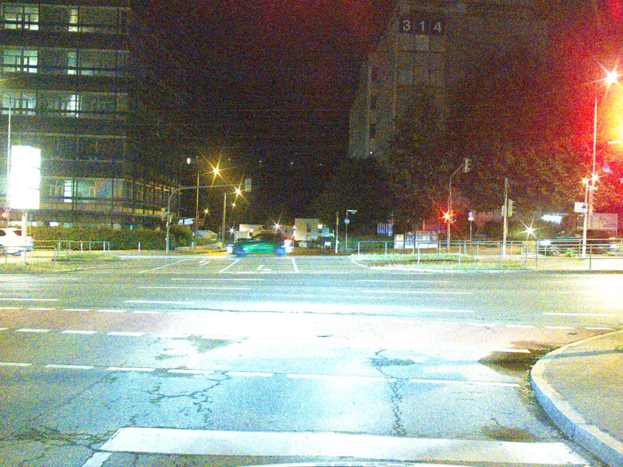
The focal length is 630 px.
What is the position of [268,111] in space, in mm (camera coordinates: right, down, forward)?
(-1910, -5137, 27779)

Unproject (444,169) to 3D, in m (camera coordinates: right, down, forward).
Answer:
(10.71, -4.88, 50.32)

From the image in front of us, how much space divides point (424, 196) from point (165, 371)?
149 ft

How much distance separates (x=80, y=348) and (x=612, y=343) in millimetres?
7538

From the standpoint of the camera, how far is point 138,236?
55934 millimetres

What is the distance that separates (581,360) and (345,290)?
943 centimetres

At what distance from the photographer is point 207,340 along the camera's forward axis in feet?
29.6

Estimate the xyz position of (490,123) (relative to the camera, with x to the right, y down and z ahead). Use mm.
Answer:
(15335, -9037, 53467)

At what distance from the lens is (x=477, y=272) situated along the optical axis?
2284 cm

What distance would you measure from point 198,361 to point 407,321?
495 cm

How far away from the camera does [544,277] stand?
2095 centimetres

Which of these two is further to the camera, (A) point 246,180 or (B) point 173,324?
(A) point 246,180

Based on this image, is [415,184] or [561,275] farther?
[415,184]

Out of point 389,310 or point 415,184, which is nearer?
point 389,310

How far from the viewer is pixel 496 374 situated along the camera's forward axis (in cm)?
727

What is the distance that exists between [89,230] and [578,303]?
156 feet

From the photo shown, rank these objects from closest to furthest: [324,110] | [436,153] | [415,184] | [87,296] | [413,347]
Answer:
[413,347] < [87,296] < [324,110] < [415,184] < [436,153]

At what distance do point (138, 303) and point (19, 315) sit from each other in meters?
2.69

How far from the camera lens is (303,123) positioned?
102 feet

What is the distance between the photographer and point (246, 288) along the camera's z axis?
56.1ft

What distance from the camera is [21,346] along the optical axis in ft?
27.4

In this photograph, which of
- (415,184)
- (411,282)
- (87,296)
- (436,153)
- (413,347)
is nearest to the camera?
(413,347)

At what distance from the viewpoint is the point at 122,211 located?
196 feet
